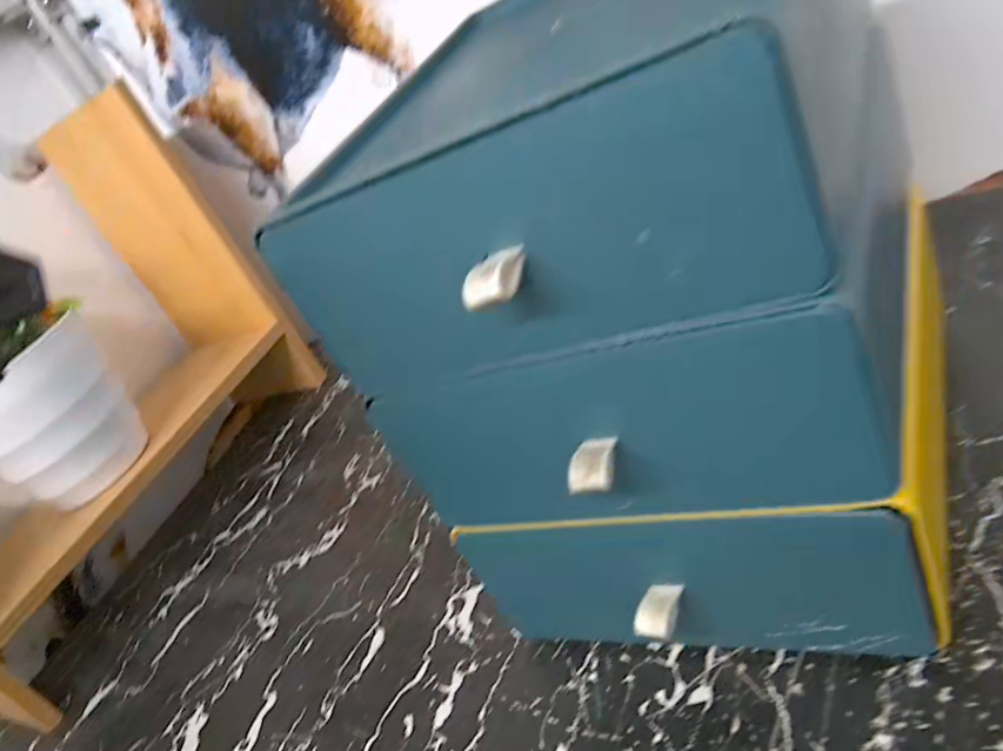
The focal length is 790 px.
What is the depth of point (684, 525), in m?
0.292
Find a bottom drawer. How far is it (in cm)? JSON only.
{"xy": [784, 583], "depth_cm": 28.8}
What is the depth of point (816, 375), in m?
0.229
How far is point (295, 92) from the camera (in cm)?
71.8
